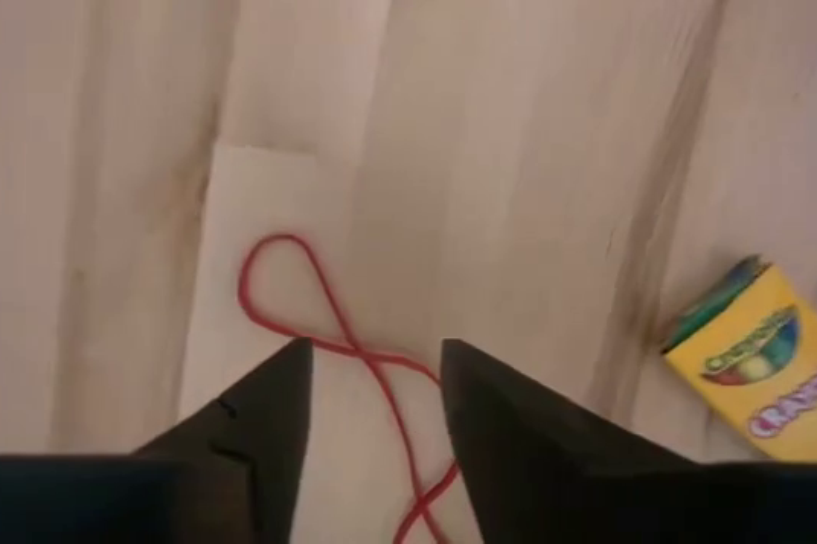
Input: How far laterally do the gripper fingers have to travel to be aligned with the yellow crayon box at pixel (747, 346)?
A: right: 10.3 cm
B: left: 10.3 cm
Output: A
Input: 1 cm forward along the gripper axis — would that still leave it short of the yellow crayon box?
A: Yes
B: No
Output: A
